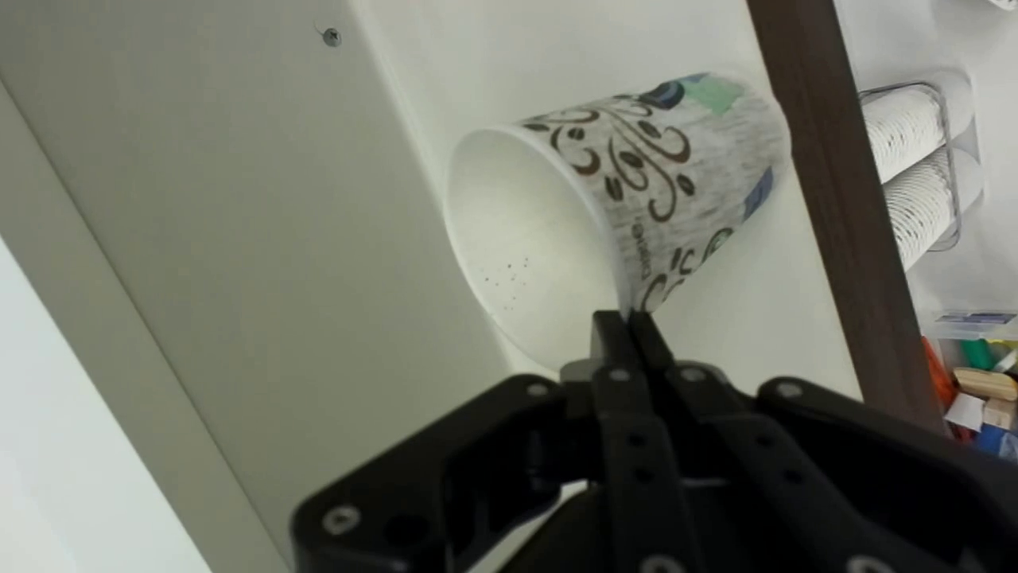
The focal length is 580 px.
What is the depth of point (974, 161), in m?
0.749
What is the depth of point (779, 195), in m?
0.241
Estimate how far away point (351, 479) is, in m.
0.093
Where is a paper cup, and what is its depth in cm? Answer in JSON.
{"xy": [606, 189], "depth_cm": 15.8}
